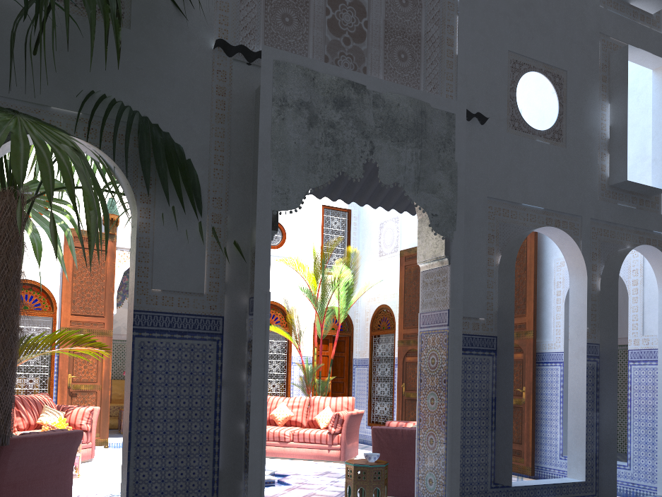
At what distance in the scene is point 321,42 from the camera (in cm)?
367

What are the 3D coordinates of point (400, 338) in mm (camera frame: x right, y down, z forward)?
(862, 1110, 7634)

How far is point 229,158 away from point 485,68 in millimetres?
1913

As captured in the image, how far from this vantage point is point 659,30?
5189mm

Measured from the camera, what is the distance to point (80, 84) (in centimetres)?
300

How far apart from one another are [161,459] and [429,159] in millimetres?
2122

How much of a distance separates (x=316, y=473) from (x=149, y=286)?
10.8 ft

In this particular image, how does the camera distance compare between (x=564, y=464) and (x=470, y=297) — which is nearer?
(x=470, y=297)

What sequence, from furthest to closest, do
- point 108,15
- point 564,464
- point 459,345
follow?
point 564,464 > point 459,345 > point 108,15

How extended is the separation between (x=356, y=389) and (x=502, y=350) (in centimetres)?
498

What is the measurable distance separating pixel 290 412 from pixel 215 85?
4465mm

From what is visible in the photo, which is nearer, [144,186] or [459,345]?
[144,186]

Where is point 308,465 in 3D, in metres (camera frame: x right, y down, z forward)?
(-0.23, 2.21, 6.10)

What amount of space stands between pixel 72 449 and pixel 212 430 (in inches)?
43.7

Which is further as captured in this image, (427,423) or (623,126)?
(623,126)

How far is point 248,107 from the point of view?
3.40 meters

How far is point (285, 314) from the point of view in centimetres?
833

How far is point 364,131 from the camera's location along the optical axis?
3.37 metres

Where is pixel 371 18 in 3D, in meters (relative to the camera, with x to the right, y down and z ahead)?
(0.23, -1.31, 3.87)

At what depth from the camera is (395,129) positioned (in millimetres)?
3457

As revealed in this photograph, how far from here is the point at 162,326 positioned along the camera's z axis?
117 inches

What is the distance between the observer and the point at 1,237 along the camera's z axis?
3.00 m

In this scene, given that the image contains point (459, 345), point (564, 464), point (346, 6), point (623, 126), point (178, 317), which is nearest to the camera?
point (178, 317)
